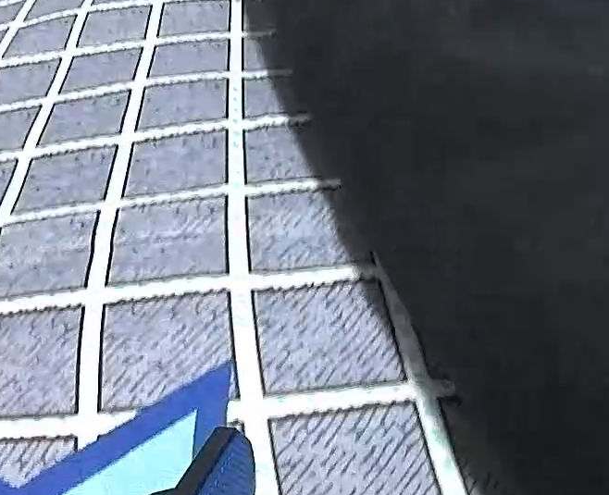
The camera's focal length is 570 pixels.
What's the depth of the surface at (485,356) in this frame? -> 0.113 m
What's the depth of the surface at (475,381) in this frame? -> 0.115 m
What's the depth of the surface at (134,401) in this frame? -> 0.134 m
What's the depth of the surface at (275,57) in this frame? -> 0.246 m
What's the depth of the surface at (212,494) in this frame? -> 0.096 m
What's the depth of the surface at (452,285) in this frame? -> 0.123 m
